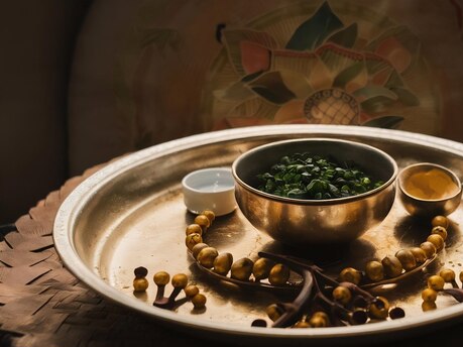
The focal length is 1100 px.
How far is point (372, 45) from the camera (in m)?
1.138
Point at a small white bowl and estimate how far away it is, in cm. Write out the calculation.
Location: (210, 191)
Opposite edges: (182, 188), (234, 193)
Size in the image = sqrt((234 - 182)**2 + (193 - 188)**2) = 52 px
Physical size ~ 4.2 cm
Distance = focal length * physical size / size in the image = 1100 * 4.2 / 52 = 88.8 cm
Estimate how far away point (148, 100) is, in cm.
115.1
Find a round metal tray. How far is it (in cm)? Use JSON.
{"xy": [158, 222], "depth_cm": 86.6}
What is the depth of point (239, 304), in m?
0.750
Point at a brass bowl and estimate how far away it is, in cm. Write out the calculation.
Location: (315, 211)
Opposite edges: (236, 195), (395, 191)
Size in the image = sqrt((395 - 236)**2 + (195 - 191)**2) = 159 px
Physical size ~ 11.4 cm
Distance = focal length * physical size / size in the image = 1100 * 11.4 / 159 = 78.9 cm
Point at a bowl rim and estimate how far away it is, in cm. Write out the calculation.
Location: (307, 200)
Opposite edges: (232, 171), (397, 176)
Size in the image = sqrt((397 - 232)**2 + (176 - 171)**2) = 165 px
Physical size ~ 11.5 cm
Distance = focal length * physical size / size in the image = 1100 * 11.5 / 165 = 76.7 cm
